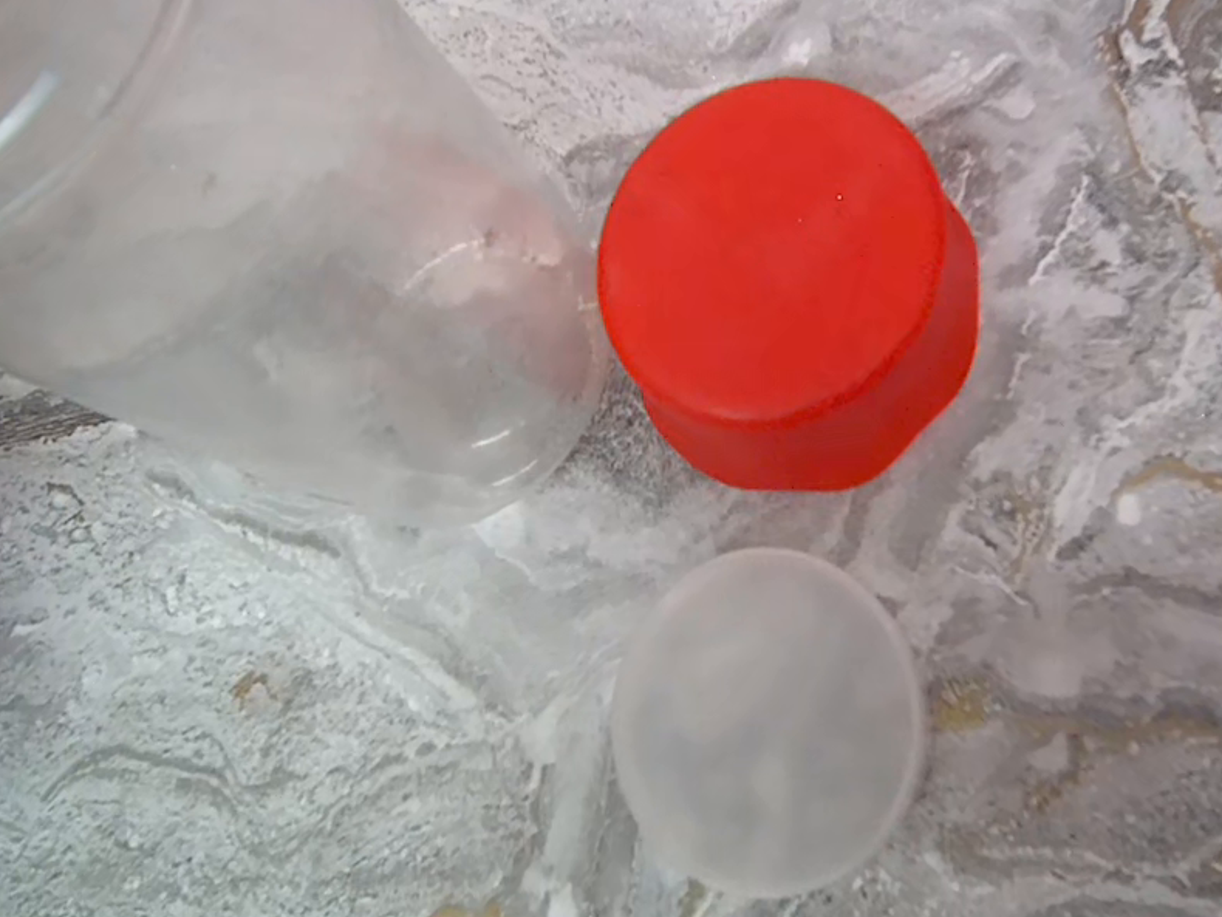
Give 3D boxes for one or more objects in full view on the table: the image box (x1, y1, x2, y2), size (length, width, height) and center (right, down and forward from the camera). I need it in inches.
- red plastic cap: [597, 79, 979, 490]; [2.6, 2.4, 1.2]; [1.4, -1.1, 7.6] in

